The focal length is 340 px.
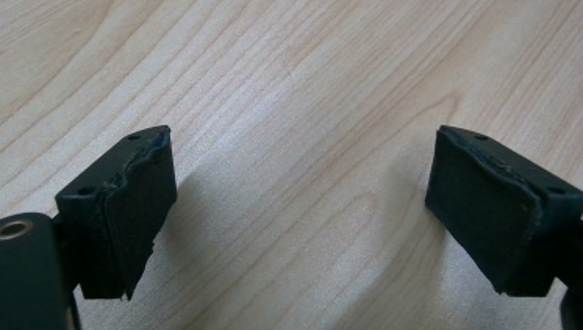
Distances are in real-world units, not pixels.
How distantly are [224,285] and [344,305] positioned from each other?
0.03 m

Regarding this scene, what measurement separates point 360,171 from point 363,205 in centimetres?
1.1

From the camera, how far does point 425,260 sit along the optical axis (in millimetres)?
98

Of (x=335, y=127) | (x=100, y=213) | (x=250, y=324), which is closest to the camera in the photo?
(x=100, y=213)

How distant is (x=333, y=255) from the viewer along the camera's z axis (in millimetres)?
98

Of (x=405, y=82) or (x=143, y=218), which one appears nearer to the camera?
(x=143, y=218)

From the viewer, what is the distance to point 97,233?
0.206ft

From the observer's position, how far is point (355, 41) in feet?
0.42

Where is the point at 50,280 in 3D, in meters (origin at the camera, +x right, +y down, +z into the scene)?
(-0.037, 0.018, 0.050)

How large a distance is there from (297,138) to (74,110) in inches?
3.02

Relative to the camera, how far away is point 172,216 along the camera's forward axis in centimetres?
10.0

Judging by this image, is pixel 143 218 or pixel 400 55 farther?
pixel 400 55

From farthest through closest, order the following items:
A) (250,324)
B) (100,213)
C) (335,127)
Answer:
(335,127)
(250,324)
(100,213)

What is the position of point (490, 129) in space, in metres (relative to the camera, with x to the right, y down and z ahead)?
(0.067, -0.012, 0.116)

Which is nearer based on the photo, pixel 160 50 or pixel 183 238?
pixel 183 238

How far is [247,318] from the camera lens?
0.09 metres

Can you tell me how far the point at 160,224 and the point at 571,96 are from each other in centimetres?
14.3

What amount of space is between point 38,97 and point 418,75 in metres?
0.14

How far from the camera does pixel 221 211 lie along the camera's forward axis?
0.10 meters

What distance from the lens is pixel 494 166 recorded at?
0.07 meters

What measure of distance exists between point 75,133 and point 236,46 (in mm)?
63

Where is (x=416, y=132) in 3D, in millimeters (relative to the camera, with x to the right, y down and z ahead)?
(42, -11, 114)

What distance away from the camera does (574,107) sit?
4.75 inches
